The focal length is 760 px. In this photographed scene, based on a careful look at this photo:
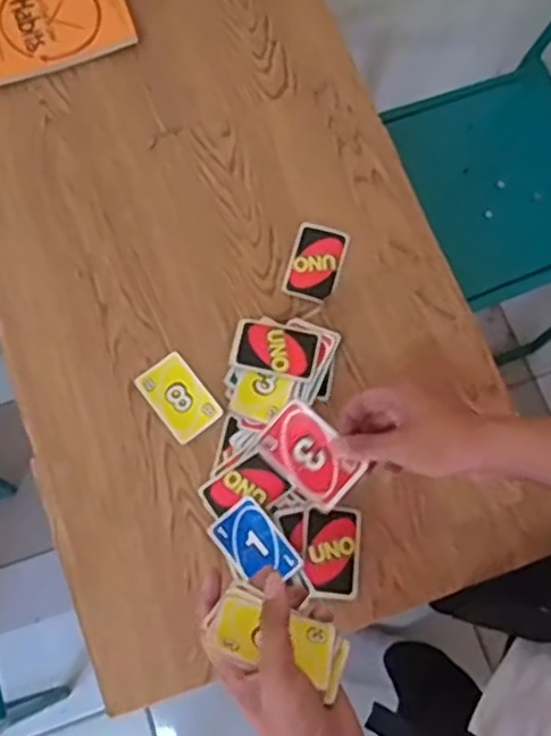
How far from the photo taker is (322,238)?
2.670ft

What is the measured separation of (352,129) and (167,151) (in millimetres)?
206

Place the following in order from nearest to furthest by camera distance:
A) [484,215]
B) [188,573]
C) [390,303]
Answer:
1. [188,573]
2. [390,303]
3. [484,215]

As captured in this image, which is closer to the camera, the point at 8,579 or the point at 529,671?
the point at 529,671

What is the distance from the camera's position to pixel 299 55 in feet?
2.854

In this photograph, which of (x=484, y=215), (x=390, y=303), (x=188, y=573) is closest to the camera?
(x=188, y=573)

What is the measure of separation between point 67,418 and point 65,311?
4.47 inches

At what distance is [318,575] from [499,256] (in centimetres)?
59.4

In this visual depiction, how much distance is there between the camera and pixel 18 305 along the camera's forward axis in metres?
0.783

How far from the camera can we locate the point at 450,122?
3.645 ft

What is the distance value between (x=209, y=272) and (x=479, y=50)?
808 millimetres

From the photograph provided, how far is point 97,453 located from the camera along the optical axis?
0.749 metres

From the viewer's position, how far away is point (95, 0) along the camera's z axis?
34.00 inches

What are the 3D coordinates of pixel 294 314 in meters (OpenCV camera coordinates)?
(0.020, -0.056, 0.796)

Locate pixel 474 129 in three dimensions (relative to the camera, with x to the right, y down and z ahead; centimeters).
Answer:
(28.4, -34.2, 110.9)

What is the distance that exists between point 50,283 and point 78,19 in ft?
1.037

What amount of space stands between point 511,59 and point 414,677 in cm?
106.5

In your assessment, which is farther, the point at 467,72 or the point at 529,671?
the point at 467,72

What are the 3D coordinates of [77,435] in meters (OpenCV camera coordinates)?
(-0.198, 0.067, 0.753)

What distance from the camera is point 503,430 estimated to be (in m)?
0.546

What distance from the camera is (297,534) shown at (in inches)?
28.76

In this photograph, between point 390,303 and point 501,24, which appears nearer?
point 390,303

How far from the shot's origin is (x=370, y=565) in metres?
0.731
